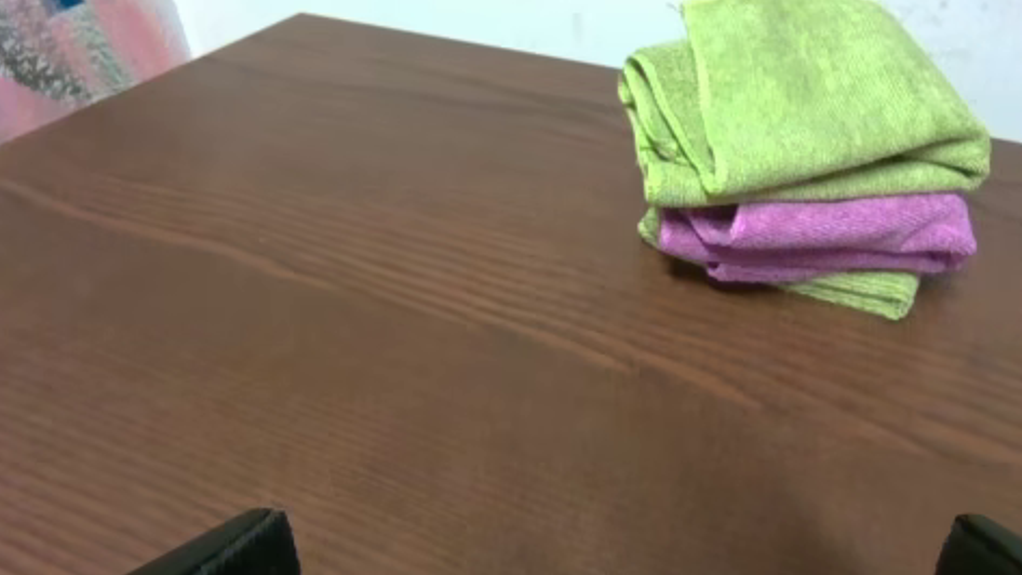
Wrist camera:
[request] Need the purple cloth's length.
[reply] 14.8 cm end to end.
